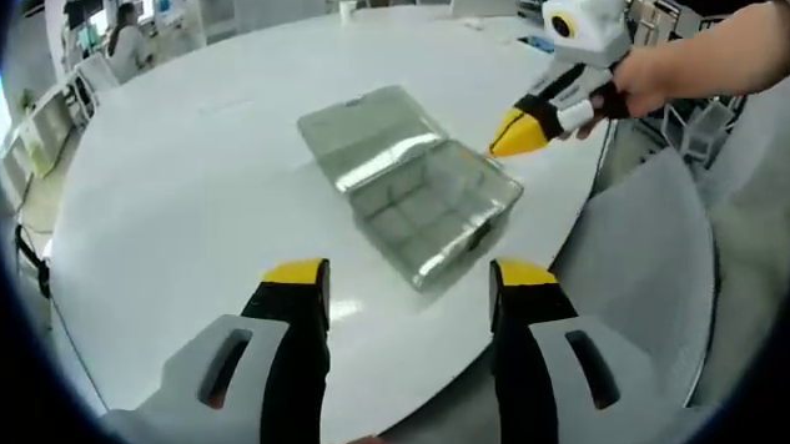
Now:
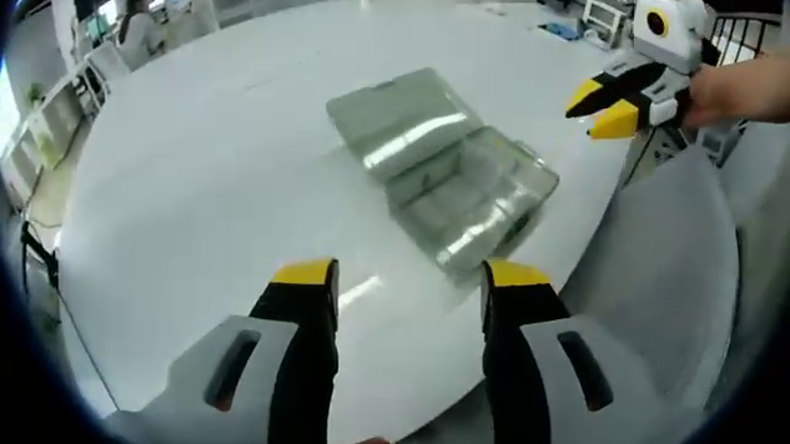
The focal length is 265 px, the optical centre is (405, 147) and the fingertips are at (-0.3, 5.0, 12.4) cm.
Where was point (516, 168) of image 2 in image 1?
[481, 181]
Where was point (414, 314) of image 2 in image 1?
[381, 320]
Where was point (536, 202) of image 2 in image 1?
[499, 212]
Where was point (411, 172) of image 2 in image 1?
[376, 185]
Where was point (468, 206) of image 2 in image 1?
[432, 217]
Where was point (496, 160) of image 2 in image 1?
[459, 172]
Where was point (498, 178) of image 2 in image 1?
[462, 190]
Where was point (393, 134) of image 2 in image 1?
[361, 149]
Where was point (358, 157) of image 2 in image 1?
[326, 172]
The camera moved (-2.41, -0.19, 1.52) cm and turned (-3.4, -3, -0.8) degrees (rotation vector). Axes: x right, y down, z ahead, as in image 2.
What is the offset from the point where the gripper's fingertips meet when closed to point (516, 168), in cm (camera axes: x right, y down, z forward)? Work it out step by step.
Same point in image 1: (481, 181)
Lens distortion: too large to triangulate
Depth ≈ 30.7 cm
Right of the camera ≈ 13.6 cm
Down from the camera ≈ 2.7 cm
Offset = (right, down, depth) - fingertips = (13.6, 2.7, 30.7) - (-0.3, 5.0, 12.4) = (13.9, -2.3, 18.3) cm
Between the fingers? no
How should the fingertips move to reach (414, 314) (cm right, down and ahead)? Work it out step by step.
Same point in image 1: (381, 320)
Lens distortion: too large to triangulate
Depth ≈ 20.0 cm
Right of the camera ≈ 0.8 cm
Down from the camera ≈ 14.8 cm
Offset = (right, down, depth) - fingertips = (0.8, 14.8, 20.0) - (-0.3, 5.0, 12.4) = (1.1, 9.8, 7.6) cm
Between the fingers? no
